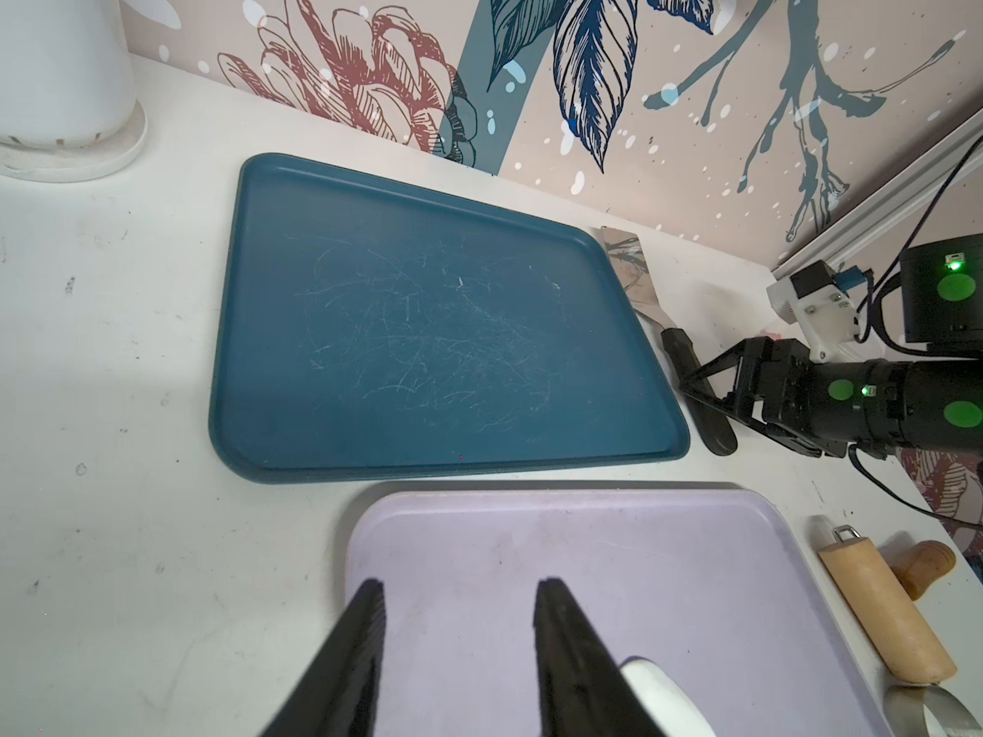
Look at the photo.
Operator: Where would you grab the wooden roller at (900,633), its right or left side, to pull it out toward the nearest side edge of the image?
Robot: Right.
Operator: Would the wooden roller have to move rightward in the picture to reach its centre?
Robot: No.
